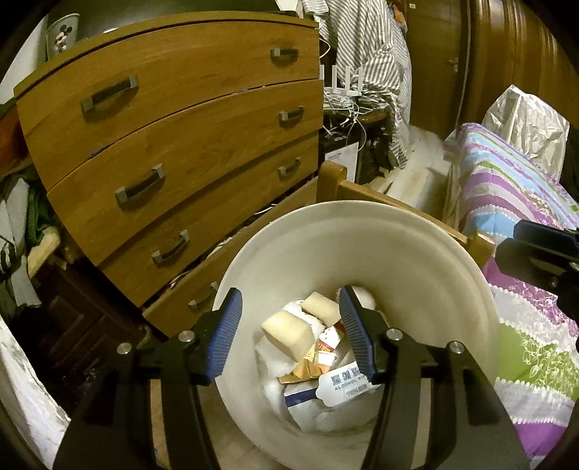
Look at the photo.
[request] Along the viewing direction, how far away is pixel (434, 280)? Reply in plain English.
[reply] Somewhere near 20.7 cm.
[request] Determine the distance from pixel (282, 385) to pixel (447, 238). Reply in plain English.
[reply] It's about 25.7 cm.
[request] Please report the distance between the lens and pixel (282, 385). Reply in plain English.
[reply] That's 23.7 cm.
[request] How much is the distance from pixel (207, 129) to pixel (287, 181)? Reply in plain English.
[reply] Just about 37.0 cm.
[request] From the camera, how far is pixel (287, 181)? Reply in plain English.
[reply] Roughly 73.1 cm.
